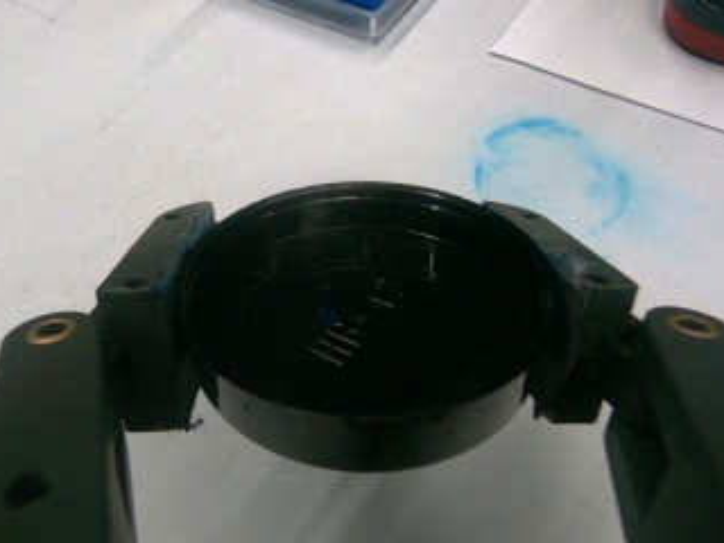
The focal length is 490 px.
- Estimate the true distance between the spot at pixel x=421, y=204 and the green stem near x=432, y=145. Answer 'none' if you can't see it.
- none
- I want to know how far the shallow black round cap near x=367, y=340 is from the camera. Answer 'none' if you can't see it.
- 3.7 inches
